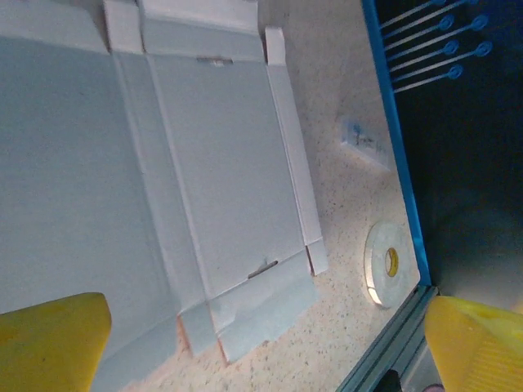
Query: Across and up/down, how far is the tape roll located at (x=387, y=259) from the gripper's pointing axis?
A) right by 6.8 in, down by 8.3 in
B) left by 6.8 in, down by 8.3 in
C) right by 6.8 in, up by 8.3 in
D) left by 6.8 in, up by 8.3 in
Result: A)
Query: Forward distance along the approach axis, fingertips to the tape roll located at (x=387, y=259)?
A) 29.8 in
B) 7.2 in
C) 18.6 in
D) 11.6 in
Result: D)
